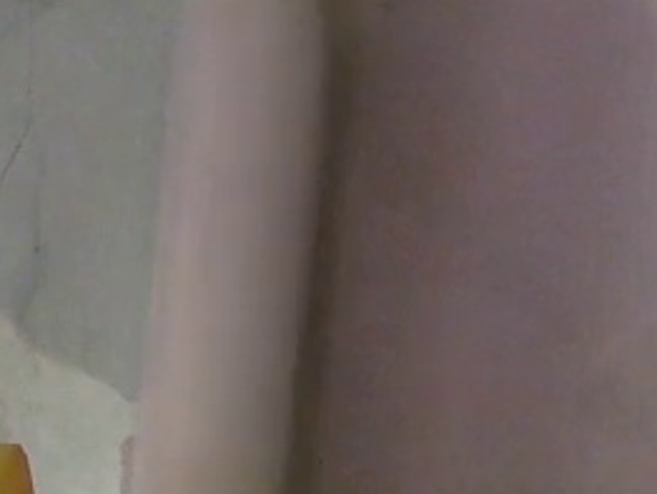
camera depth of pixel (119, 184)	191 mm
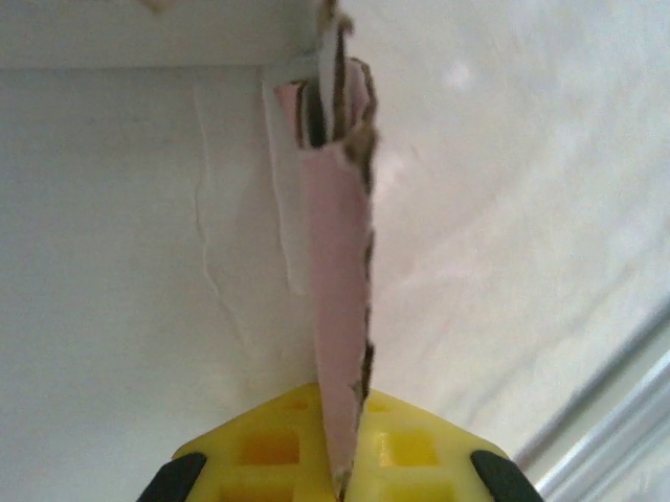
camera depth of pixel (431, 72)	112 mm
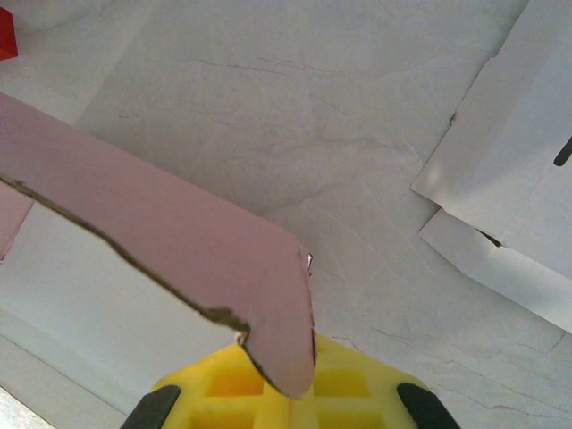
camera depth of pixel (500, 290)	190 mm
